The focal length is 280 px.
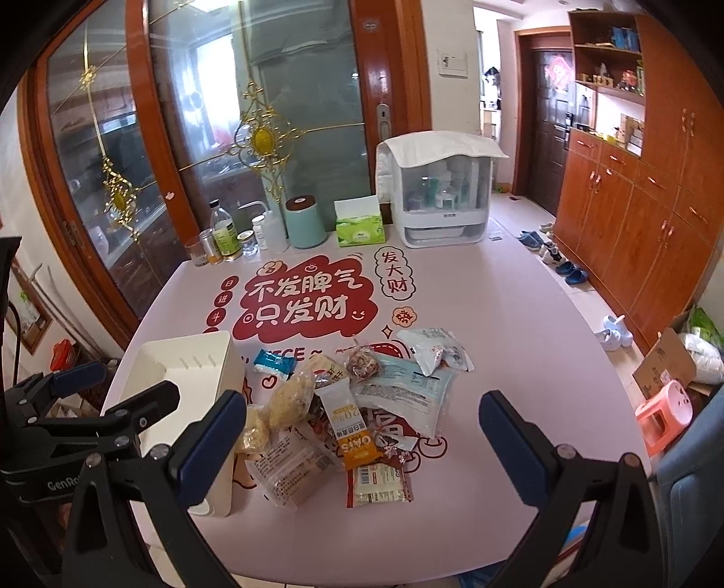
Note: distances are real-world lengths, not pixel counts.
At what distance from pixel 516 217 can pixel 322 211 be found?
7.655ft

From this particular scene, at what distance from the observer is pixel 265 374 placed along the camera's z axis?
1.572 ft

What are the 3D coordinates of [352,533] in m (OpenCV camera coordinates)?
(-0.014, 0.289, 0.276)

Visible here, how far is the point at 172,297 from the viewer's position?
69.6 centimetres

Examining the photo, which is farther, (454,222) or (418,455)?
(454,222)

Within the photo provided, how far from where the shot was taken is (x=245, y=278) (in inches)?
28.09

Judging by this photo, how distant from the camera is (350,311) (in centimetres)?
57.7

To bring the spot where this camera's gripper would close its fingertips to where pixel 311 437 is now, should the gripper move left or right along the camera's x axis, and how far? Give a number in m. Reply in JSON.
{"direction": "left", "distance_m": 0.075}

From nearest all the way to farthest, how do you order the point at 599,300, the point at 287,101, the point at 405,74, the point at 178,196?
the point at 405,74 < the point at 287,101 < the point at 178,196 < the point at 599,300

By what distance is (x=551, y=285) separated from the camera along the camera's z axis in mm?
568

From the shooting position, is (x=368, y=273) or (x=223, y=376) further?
(x=368, y=273)

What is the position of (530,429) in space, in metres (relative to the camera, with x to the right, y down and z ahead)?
(0.059, 0.042, 0.078)

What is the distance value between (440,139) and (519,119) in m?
2.72

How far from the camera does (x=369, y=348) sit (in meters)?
0.50

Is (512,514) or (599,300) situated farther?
(599,300)

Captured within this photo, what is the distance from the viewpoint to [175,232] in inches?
32.28

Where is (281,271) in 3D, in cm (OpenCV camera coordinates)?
(-21.9, -10.8, 71.4)

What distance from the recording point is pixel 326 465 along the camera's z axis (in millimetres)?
324

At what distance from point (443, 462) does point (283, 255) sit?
0.67m

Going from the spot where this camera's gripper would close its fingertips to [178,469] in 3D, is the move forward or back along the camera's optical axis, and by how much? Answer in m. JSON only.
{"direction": "back", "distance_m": 0.071}

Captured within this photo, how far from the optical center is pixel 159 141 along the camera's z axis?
1.806ft

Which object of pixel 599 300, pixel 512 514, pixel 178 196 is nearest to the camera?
pixel 512 514

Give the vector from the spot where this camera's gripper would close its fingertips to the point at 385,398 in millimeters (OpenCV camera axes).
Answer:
(30, 85, 246)

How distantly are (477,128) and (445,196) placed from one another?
0.29 metres

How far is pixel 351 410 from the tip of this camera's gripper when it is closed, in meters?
0.25

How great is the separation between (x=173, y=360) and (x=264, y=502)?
1.152 ft

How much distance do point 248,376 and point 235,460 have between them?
0.17 m
